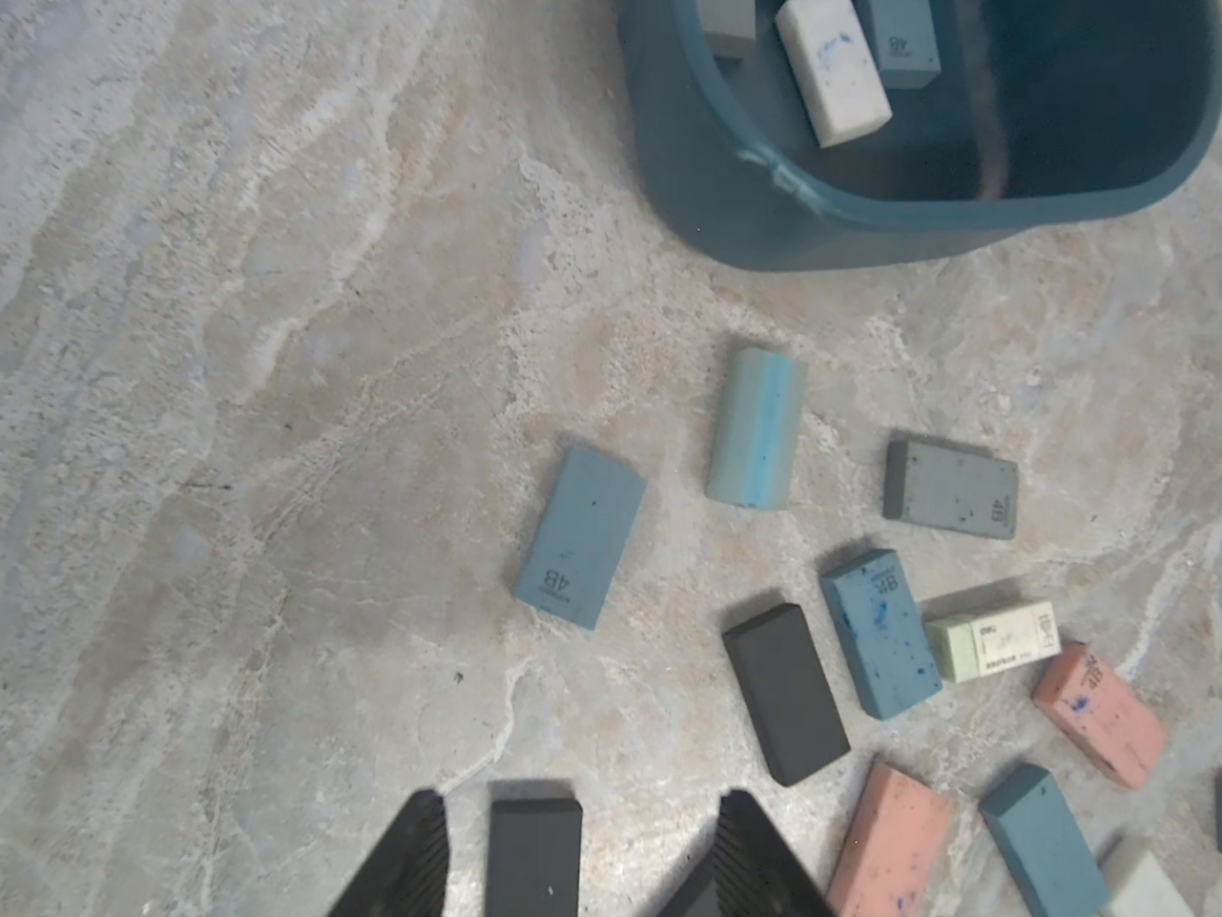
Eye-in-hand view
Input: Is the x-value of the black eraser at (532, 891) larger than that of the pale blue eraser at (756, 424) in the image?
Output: No
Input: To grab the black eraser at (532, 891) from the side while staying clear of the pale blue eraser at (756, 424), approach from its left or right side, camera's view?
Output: Left
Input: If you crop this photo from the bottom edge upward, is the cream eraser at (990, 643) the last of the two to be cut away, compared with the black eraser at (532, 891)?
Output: Yes
